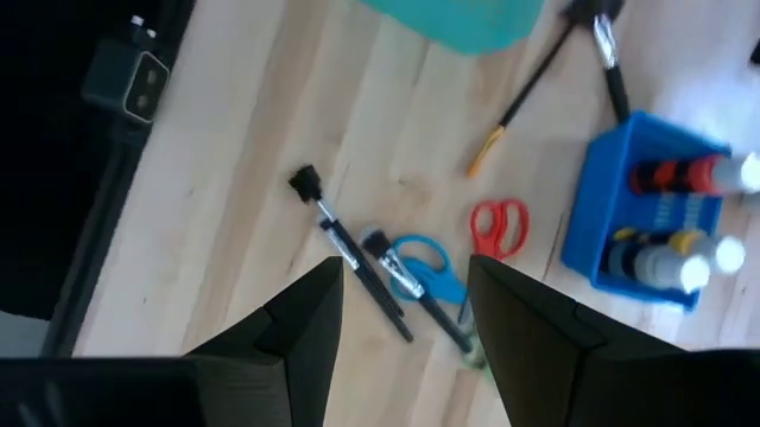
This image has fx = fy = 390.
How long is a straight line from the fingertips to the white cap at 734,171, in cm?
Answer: 32 centimetres
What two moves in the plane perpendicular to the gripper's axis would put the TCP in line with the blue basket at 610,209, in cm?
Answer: right by 18 centimetres, then down by 5 centimetres
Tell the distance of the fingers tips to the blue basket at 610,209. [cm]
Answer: 28 centimetres
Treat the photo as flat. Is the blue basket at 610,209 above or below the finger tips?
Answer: above
